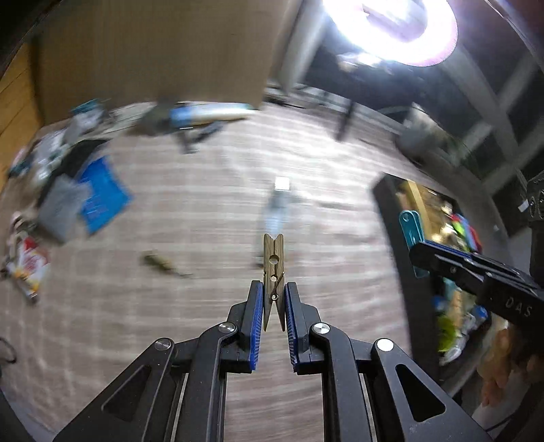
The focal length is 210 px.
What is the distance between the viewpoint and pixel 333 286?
236 mm

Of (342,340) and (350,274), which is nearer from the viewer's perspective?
(342,340)

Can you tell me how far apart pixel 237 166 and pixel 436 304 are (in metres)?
0.365

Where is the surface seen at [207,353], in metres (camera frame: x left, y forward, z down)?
(0.023, 0.061, 0.043)

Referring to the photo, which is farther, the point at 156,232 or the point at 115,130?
the point at 115,130

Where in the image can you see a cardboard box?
(153,51)

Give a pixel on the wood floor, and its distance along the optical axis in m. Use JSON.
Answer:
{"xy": [204, 211], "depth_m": 0.236}

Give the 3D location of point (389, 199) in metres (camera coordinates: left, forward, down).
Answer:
(-0.190, 0.300, -0.050)

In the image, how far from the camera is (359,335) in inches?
8.40

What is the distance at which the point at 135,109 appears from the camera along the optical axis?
27.2 centimetres

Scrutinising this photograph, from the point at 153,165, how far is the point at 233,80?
21.9cm

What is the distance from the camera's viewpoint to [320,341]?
0.227 ft

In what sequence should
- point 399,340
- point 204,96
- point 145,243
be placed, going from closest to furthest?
point 145,243
point 399,340
point 204,96

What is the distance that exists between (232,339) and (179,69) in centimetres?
41.6

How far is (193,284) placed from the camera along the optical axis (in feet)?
0.639

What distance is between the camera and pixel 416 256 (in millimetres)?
118

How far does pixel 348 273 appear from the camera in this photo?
9.82 inches

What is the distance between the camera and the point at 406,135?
451 mm

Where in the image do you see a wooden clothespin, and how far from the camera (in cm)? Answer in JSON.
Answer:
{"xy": [274, 269], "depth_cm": 11.5}

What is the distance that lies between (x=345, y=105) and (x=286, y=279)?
0.530 metres
